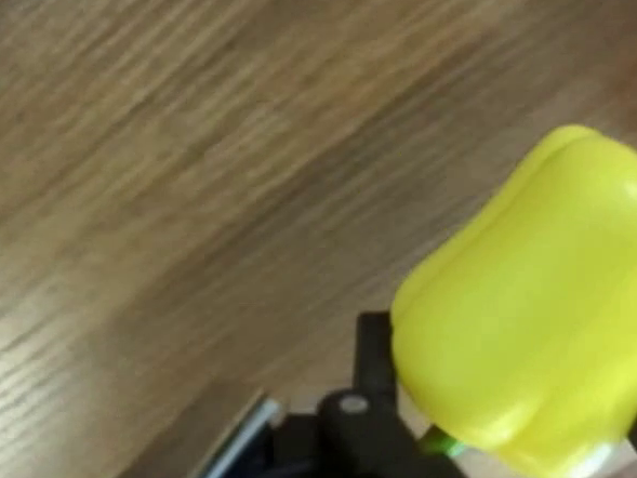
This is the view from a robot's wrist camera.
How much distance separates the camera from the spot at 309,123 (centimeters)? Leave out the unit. 21.9
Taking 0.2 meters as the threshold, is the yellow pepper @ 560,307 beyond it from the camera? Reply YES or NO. NO
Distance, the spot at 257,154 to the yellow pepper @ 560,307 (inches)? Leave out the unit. 4.2
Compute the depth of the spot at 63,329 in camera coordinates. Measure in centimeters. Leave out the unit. 24.8
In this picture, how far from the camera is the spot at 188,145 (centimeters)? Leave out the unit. 22.1
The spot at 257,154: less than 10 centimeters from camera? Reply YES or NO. NO
